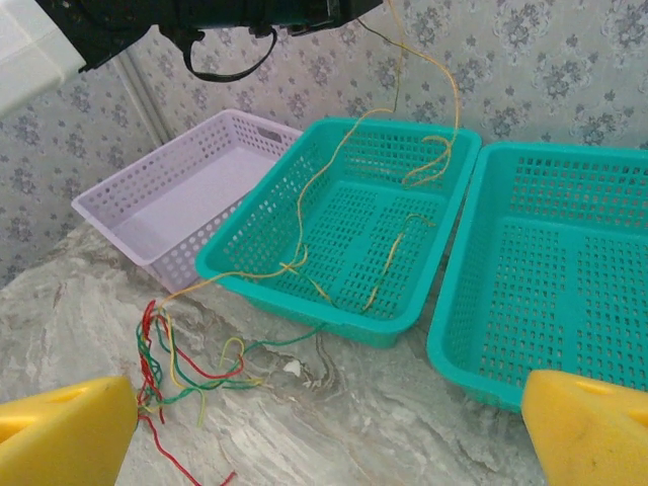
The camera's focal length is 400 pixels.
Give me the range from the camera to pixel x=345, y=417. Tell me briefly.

Somewhere near 16.0 in.

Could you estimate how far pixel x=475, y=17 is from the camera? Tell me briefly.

Approximately 19.4 in.

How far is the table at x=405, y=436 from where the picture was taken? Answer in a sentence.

The camera is 15.2 in from the table at x=405, y=436.

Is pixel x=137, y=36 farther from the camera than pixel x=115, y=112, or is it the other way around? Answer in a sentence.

I think pixel x=115, y=112.

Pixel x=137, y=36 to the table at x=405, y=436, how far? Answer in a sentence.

It's about 15.9 in.

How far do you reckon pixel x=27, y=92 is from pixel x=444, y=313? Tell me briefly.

Straight line: 13.6 in.

